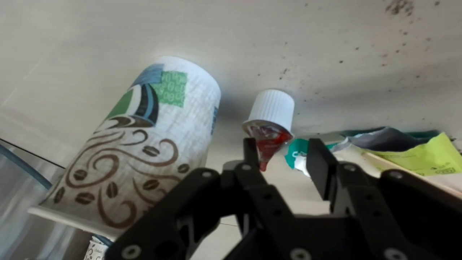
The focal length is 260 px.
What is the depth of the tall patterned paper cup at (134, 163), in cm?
14.9
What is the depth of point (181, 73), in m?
0.169
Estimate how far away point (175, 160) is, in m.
0.143
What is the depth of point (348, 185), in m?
0.107
